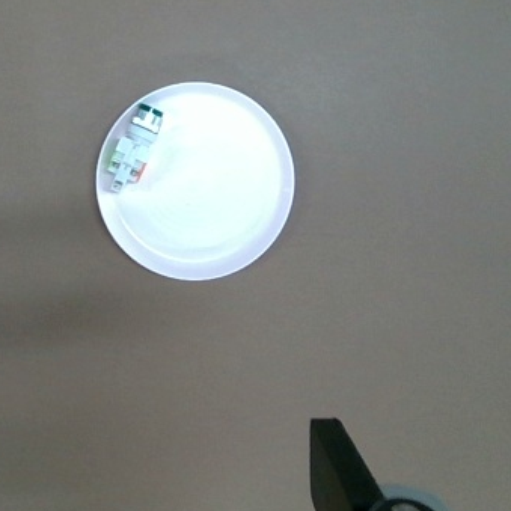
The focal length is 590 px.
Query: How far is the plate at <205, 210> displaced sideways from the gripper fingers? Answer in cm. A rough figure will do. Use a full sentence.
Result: The TCP must translate sideways to align with the plate at <205, 210>, by 4 cm right.
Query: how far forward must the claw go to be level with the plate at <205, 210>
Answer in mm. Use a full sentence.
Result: Measured along the approach axis, the fingertips are short of the plate at <205, 210> by 402 mm.
